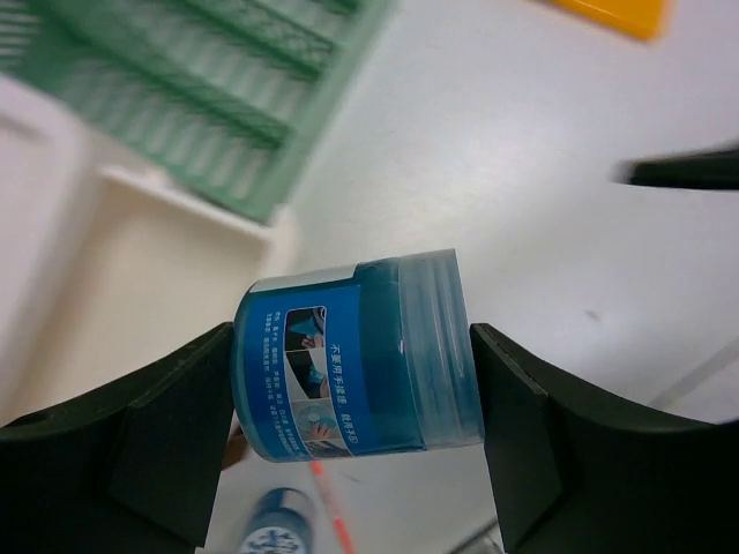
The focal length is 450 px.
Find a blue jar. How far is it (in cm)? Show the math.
Pixel: (381, 346)
Edge pixels: (232, 381), (470, 345)
Apparent span = sqrt((470 - 232)^2 + (381 - 345)^2) = 241 px
Real span: about 6.7 cm
Distance = focal length * real span / apparent span = 450 * 6.7 / 241 = 12.5 cm
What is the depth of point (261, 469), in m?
0.446
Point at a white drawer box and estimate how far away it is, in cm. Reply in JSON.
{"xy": [150, 277], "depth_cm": 27.9}
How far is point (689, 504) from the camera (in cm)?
5.1
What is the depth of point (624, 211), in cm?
47.6
